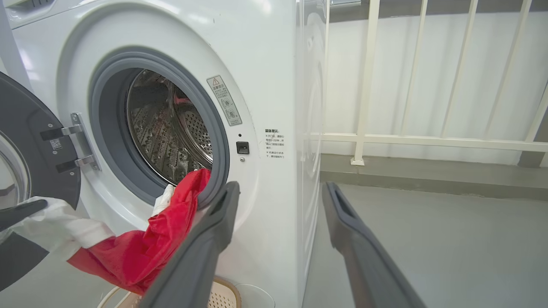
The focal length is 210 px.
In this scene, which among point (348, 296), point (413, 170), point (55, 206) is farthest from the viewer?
point (413, 170)

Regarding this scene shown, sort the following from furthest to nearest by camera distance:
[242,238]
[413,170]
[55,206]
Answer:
[413,170]
[242,238]
[55,206]

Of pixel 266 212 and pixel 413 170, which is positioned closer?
pixel 266 212

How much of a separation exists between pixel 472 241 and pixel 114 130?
1.198 metres

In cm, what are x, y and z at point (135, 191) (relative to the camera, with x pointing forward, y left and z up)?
(51.0, 33.6, -5.1)

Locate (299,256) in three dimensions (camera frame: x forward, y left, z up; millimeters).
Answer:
(441, -56, -179)

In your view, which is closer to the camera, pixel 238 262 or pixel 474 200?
pixel 238 262

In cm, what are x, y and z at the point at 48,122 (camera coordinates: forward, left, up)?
(41.9, 46.7, 10.2)

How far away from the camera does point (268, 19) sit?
26.2 centimetres

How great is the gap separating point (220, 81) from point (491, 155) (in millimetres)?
1563

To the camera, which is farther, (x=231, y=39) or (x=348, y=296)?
(x=348, y=296)

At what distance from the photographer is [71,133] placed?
45.4 cm

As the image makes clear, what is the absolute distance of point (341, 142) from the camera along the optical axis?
1.308 metres

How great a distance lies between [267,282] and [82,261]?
341 mm

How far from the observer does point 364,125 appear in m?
1.150

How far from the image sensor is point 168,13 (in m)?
0.295

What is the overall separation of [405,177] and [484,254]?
462 millimetres

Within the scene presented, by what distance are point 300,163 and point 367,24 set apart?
1117 millimetres

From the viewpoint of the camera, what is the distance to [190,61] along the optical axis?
332mm

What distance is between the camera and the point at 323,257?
73.1 centimetres

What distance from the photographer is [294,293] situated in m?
0.467

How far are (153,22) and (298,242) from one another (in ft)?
1.483

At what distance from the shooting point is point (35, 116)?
15.68 inches
